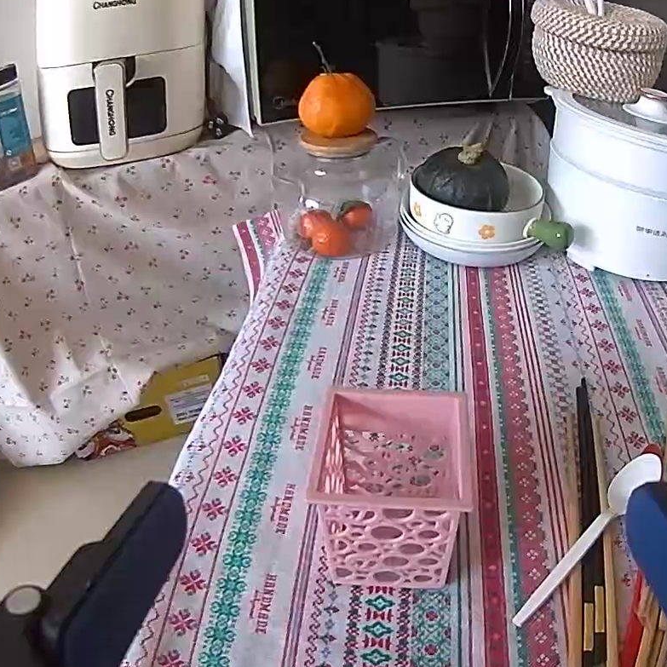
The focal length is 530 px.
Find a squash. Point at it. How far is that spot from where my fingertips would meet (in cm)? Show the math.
Where the fingertips would meet: at (402, 476), depth: about 13.1 cm
Squash: at (467, 178), depth: about 52.0 cm
Forward = object depth - fingertip depth = 52.0 - 13.1 = 38.9 cm
Right of the fingertips: about 6.6 cm
Down from the fingertips: about -20.0 cm
Total distance = sqrt(forward^2 + right^2 + down^2) = sqrt(38.9^2 + 6.6^2 + (-20.0)^2) = 44.2 cm
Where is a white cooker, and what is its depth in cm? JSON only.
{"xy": [637, 174], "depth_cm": 46.6}
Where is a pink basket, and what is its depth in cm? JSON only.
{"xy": [391, 481], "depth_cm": 32.4}
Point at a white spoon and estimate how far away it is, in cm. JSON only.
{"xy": [641, 466], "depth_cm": 34.3}
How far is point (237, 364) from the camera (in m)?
0.43
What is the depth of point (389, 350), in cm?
45.3
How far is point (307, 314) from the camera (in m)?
0.49
